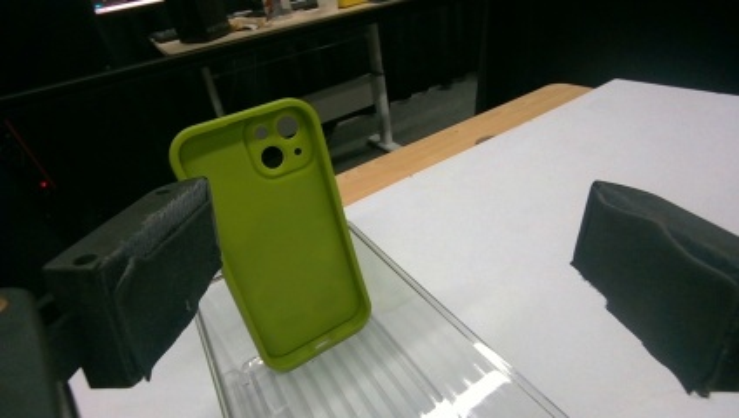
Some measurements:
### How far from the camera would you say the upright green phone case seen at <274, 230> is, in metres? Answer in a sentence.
Seen from the camera, the upright green phone case seen at <274, 230> lies at a depth of 0.211m.

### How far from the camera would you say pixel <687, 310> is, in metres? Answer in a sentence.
Seen from the camera, pixel <687, 310> lies at a depth of 0.064m.

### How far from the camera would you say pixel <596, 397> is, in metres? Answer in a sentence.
Seen from the camera, pixel <596, 397> lies at a depth of 0.197m.

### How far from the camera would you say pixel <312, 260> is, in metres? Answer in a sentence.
Seen from the camera, pixel <312, 260> lies at a depth of 0.227m.

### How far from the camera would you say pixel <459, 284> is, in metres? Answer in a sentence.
Seen from the camera, pixel <459, 284> lies at a depth of 0.276m.

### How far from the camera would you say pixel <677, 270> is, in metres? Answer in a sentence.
Seen from the camera, pixel <677, 270> lies at a depth of 0.065m.

